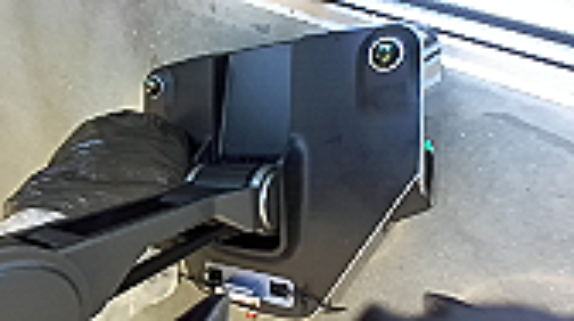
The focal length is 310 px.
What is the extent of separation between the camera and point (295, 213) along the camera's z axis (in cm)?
53.0

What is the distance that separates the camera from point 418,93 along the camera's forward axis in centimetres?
45.5

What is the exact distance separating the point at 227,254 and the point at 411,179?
35.9cm

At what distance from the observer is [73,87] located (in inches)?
50.51

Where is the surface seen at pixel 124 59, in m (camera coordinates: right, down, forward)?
(-0.579, -0.362, 1.106)

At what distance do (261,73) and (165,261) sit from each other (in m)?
0.380

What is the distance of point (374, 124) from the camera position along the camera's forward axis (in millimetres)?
483

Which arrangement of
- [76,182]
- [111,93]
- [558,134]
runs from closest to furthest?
[76,182] < [558,134] < [111,93]

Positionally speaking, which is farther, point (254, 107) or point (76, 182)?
point (254, 107)

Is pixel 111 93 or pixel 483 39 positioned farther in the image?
pixel 111 93

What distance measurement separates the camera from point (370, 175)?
48.6cm

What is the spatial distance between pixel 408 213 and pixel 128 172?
450 mm

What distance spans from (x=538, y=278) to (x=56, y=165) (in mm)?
925

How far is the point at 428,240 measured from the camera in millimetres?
731

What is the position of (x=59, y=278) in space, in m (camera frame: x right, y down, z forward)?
(-0.203, 0.106, 0.276)

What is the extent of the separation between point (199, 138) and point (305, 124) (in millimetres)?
240

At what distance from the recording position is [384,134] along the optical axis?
477 millimetres

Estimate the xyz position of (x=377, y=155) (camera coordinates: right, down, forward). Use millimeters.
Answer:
(142, -8, 482)

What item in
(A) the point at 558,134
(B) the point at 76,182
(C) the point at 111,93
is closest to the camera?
(B) the point at 76,182

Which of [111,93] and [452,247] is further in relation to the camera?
[111,93]

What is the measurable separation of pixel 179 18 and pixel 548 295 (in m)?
1.182

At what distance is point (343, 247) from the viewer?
1.650ft

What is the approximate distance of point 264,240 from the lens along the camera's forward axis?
54.7cm
